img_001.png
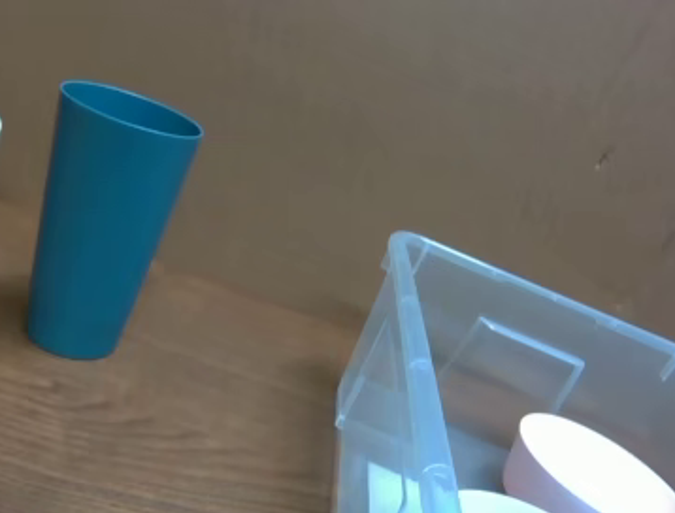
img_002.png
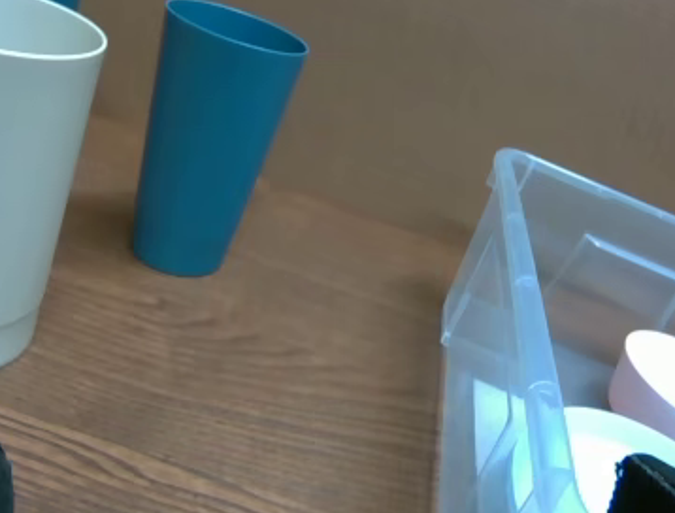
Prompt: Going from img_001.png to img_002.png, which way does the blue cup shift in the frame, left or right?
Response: right

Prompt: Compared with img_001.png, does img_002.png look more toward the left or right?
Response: left

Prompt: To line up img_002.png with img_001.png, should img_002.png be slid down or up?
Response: down

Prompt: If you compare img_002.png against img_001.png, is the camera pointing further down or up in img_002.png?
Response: down

